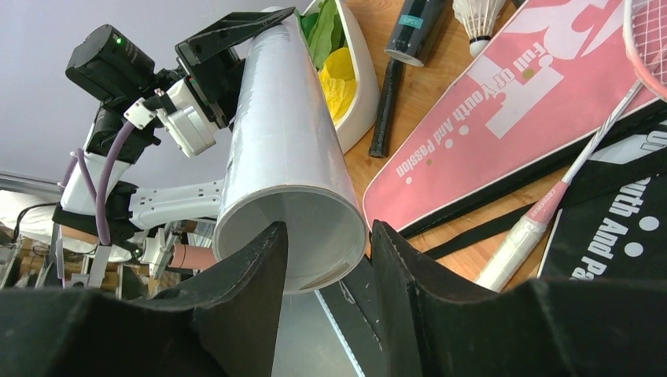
- Rotating the picture 90 degrees counterclockwise, which would sit farther right, the black handle seen at <378, 151> or the feather shuttlecock seen at <478, 27>?
A. the feather shuttlecock
B. the black handle
- B.
- From the camera's viewpoint, would 'go left of the black handle seen at <378, 151>' be a good hint for finding the pink racket seen at <645, 27>?
A. no
B. yes
- A.
- A robot ignoring depth compares the image sizes of the pink racket seen at <645, 27> and the black handle seen at <378, 151>. Would it overestimate or underestimate the true size of the pink racket seen at <645, 27> relative to the black handle seen at <378, 151>?
A. overestimate
B. underestimate
- A.
- Someone behind the camera is looking at the pink racket seen at <645, 27>. Which way should they turn their head to see the feather shuttlecock seen at <478, 27>, right or left?
A. right
B. left
- B.
